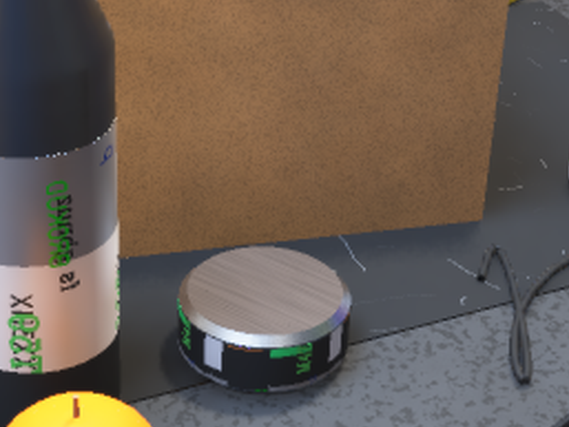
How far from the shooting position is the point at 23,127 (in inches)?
24.65

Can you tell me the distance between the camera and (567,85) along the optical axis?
104.6 centimetres

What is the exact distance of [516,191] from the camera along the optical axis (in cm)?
92.3

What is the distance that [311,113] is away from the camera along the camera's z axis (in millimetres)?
827

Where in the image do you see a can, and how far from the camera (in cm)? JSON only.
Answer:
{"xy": [264, 319], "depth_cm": 74.1}

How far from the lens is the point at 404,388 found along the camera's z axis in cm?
76.0
